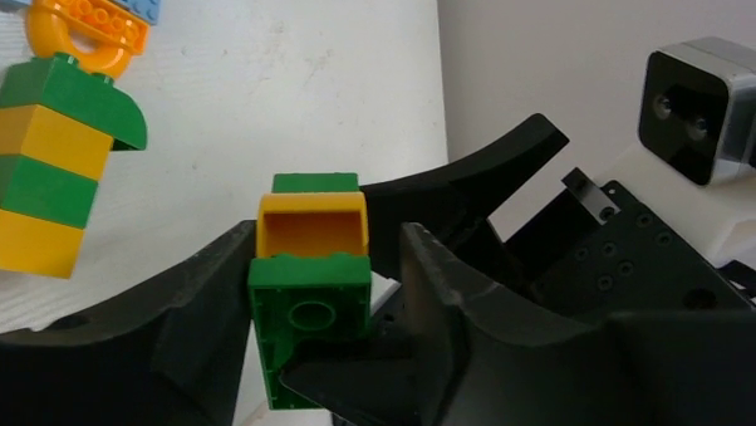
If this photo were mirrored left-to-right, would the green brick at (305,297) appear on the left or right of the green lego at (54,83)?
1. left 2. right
1.
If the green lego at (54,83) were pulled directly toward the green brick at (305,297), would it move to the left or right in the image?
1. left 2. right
2.
